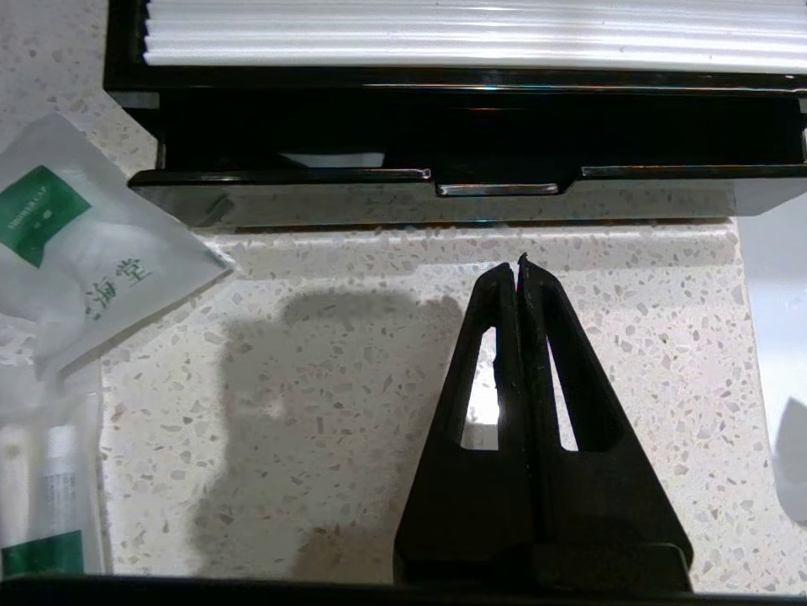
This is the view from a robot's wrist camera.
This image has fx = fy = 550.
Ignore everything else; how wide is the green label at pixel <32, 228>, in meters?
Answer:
0.028
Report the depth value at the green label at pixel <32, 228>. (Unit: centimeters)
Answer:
18.1
